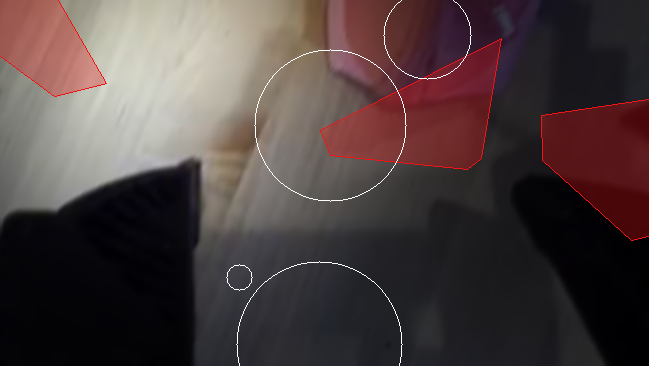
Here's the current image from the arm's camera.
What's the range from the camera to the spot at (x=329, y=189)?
0.310 m
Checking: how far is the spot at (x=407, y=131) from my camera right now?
0.318 m
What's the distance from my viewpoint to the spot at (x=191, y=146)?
0.306 m
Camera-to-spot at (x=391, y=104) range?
0.319 m
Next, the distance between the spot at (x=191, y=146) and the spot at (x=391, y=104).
0.090 m
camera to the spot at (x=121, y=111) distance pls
0.306 m
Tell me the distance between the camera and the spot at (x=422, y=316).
0.306 m
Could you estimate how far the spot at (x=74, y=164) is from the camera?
0.300 m
